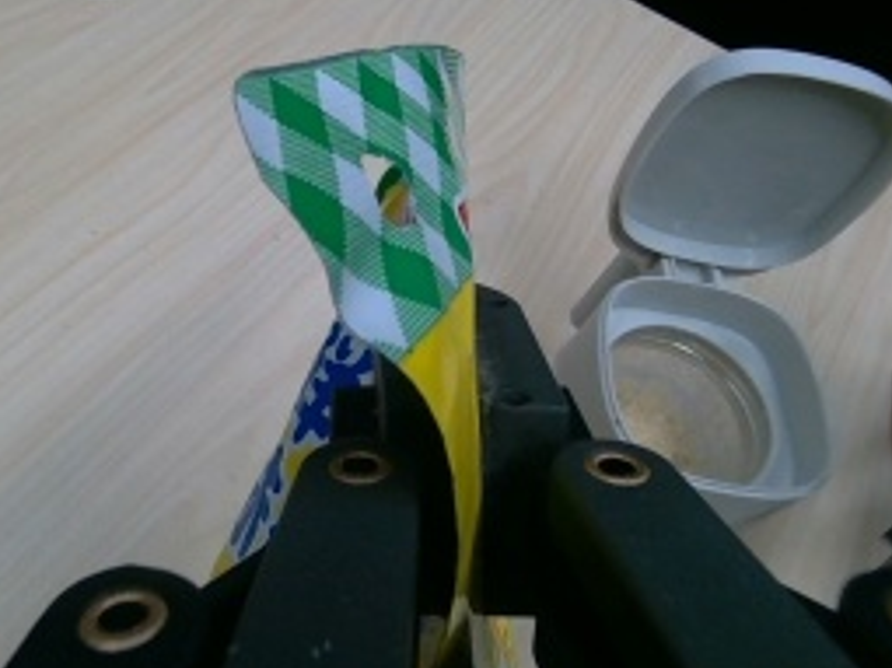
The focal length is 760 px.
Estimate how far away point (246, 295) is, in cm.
34.3
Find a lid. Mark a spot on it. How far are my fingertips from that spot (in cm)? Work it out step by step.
Where the fingertips would meet: at (439, 347), depth: about 11.4 cm
Lid: at (774, 148), depth: about 22.8 cm
Forward = object depth - fingertip depth = 22.8 - 11.4 = 11.4 cm
Right of the fingertips: about 11.1 cm
Down from the fingertips: about -5.2 cm
Total distance = sqrt(forward^2 + right^2 + down^2) = sqrt(11.4^2 + 11.1^2 + (-5.2)^2) = 16.7 cm
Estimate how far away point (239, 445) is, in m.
0.303
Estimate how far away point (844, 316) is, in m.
0.403
